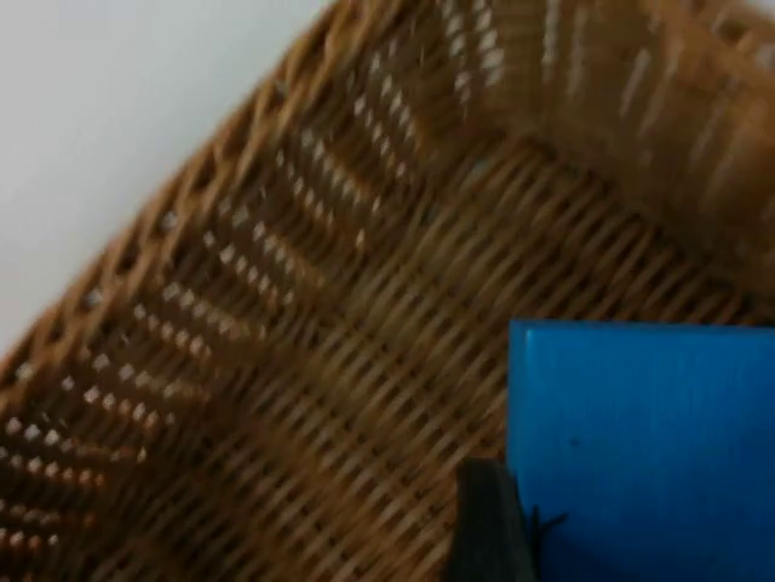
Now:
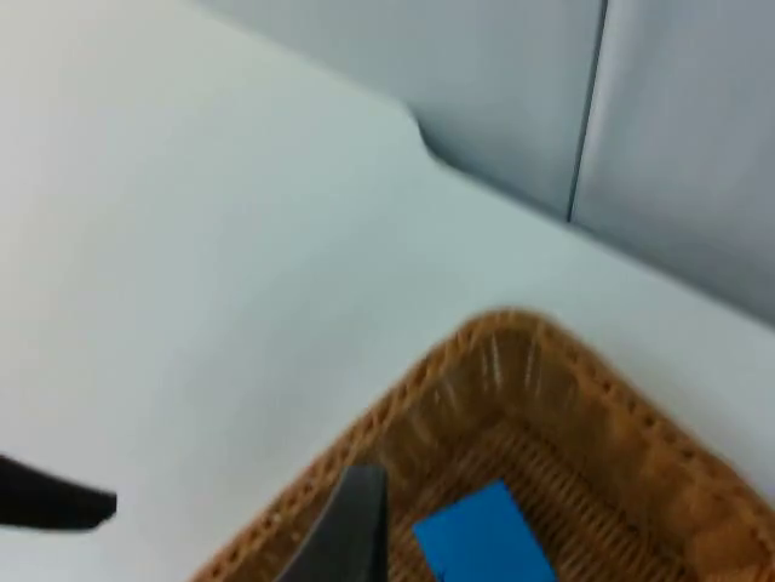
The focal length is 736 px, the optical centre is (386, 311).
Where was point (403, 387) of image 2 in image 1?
[274, 85]
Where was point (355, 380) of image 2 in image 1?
[231, 101]
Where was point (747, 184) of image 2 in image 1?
out of view
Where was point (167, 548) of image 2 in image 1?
out of view
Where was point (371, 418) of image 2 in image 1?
[210, 154]
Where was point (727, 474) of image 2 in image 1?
out of view
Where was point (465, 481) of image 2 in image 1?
[435, 270]
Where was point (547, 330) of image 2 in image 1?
out of view
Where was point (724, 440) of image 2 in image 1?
out of view
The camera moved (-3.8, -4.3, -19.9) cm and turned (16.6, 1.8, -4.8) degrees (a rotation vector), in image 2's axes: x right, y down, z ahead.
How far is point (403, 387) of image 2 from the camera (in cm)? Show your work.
In image 1: (274, 85)
Lens distortion: small
Without the rotation = (274, 85) rotated by (-16.6, -1.8, 4.8) degrees = (266, 295)
Shift in x = 266 − 403 = -137 px
Pixels from centre = 266 − 386 = -120 px
Depth = (focal length × move right − pixels from centre × move ahead) / shift = (736 × (-3.8) − (-120) × (-19.9)) / (-137) = (-2796.8 − 2388) / (-137) = -5184.8 / (-137) = 37.8 cm
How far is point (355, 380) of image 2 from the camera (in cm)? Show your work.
In image 1: (231, 101)
Lens distortion: small
Without the rotation = (231, 101) rotated by (-16.6, -1.8, 4.8) degrees = (222, 306)
Shift in x = 222 − 355 = -133 px
Pixels from centre = 222 − 386 = -164 px
Depth = (focal length × move right − pixels from centre × move ahead) / shift = (736 × (-3.8) − (-164) × (-19.9)) / (-133) = (-2796.8 − 3263.6) / (-133) = -6060.4 / (-133) = 45.6 cm
